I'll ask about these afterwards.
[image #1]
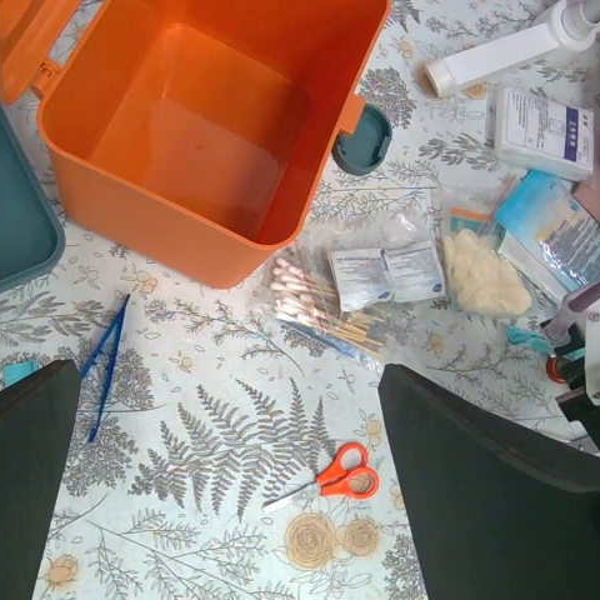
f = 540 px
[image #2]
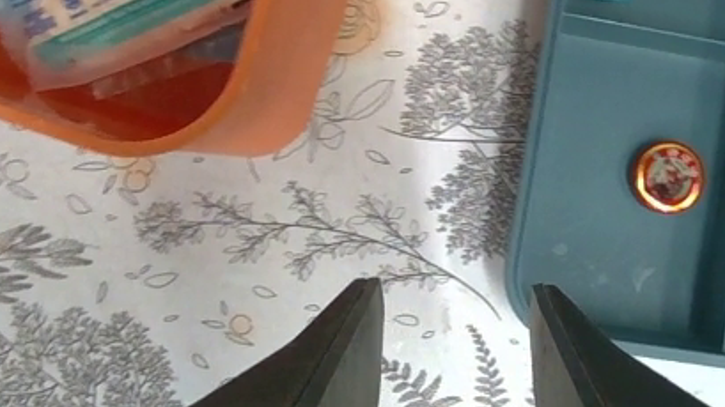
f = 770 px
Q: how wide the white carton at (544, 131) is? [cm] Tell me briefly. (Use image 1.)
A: About 6.9 cm, judging by the image.
